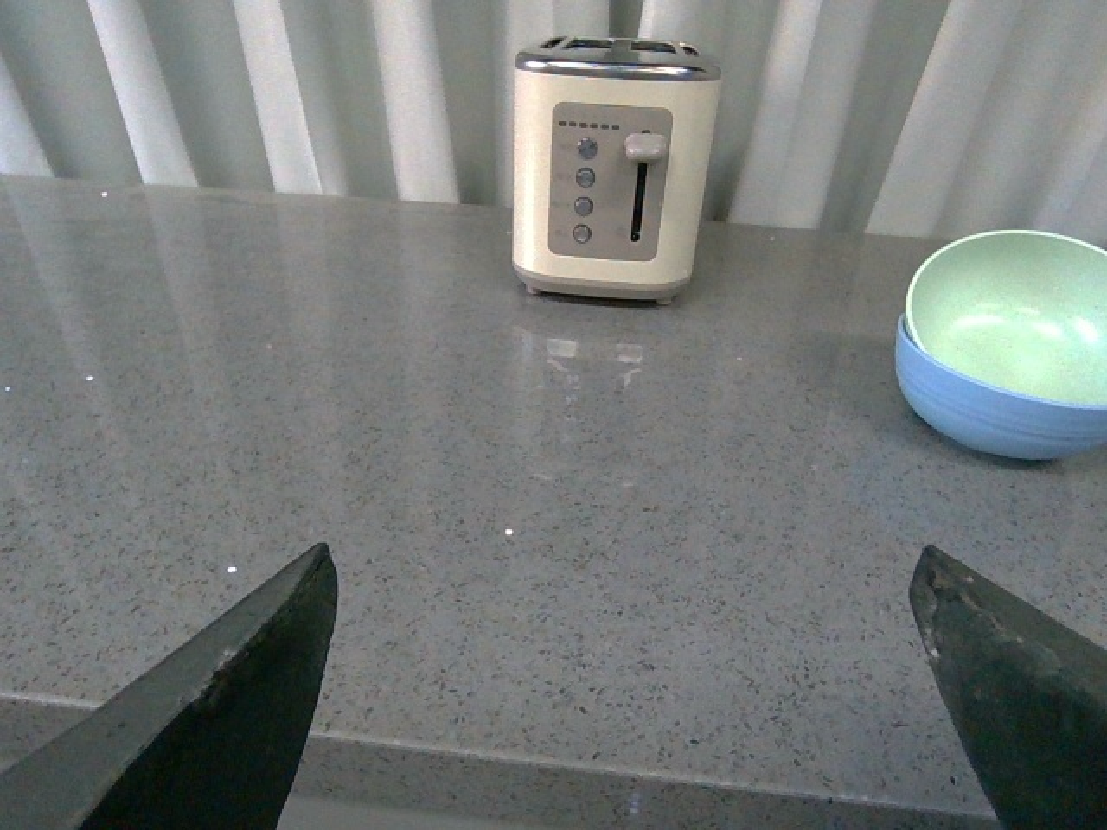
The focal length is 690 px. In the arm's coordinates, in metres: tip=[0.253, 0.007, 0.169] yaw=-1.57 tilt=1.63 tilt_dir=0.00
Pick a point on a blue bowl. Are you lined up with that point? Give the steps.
Blue bowl: at (990, 419)
Where the gripper would land if lowered straight down: below the image
Error right in the image: about 0.234 m
Error up in the image: about 0.251 m
Image right, in the arm's axes = (cos(yaw), sin(yaw)) = (cos(-1.57), sin(-1.57)) = (0.001, -1.000)
Image up, in the arm's axes = (-sin(yaw), cos(yaw)) = (1.000, 0.001)
Move = error right * image right + error up * image up = 0.234 * (0.001, -1.000) + 0.251 * (1.000, 0.001) = (0.251, -0.234) m
Goal = tip + move = (0.253, 0.007) + (0.251, -0.234) = (0.504, -0.227) m
Distance to move = sqrt(0.251^2 + (-0.234)^2) = 0.343 m
Lined up (within 0.02 m)? 0.343 >= 0.02, so no
